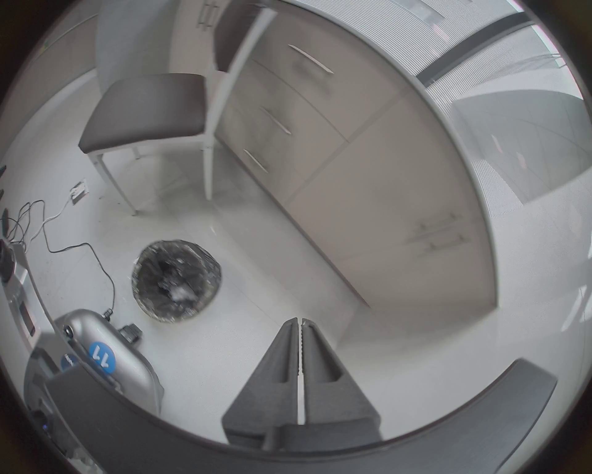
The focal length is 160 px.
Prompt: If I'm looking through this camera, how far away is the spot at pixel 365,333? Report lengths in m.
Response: 0.756

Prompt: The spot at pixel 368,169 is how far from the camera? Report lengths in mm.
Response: 420

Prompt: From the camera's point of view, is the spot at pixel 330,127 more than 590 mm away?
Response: No.

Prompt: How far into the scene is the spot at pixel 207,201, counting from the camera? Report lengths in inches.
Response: 28.2

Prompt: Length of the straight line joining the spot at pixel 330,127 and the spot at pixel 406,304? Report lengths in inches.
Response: 32.7

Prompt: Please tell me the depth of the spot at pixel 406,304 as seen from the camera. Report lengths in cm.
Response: 66.2

